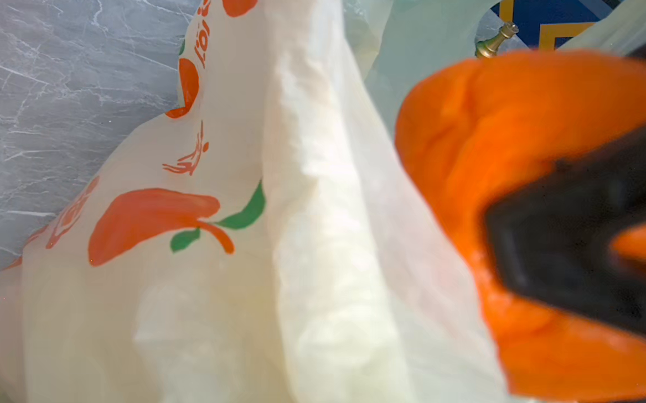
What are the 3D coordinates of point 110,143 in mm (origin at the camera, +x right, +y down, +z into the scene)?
(-179, -45, 281)

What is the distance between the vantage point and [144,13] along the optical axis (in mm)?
347

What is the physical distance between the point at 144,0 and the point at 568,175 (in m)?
0.42

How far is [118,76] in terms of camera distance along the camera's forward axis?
307 millimetres

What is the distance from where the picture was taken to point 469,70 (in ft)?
0.25

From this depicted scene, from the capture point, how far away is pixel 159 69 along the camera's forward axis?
0.33 meters

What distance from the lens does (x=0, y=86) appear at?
0.26m

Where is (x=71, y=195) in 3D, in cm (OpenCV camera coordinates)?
(-19.4, -0.3, 25.2)

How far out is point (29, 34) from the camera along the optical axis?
0.928 feet

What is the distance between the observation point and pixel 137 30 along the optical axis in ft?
1.10

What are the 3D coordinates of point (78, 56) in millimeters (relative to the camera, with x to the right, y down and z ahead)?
(-227, -127, 297)

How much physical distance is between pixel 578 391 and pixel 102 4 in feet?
1.40

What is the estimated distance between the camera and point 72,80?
286 millimetres

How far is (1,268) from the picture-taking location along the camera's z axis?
0.22 meters

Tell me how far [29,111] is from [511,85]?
33.6 centimetres

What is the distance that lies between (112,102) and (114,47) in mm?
63
